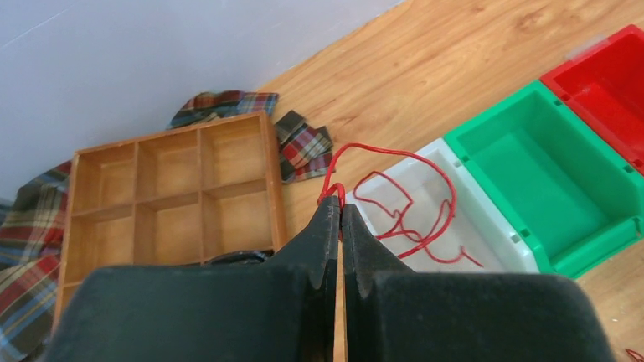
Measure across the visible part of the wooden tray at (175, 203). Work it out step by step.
Actual span: about 26.5 cm
Edge pixels: (64, 236), (280, 188)
Span in the image = sqrt((280 - 64)^2 + (236 - 188)^2) = 221 px
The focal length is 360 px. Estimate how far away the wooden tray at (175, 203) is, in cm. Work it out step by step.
Depth = focal length * actual span / span in the image = 360 * 26.5 / 221 = 43.2 cm
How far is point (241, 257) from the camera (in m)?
0.38
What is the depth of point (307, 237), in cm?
10.2
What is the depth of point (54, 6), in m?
0.35
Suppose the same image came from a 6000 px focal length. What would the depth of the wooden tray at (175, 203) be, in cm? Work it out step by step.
Depth = focal length * actual span / span in the image = 6000 * 26.5 / 221 = 719.5 cm
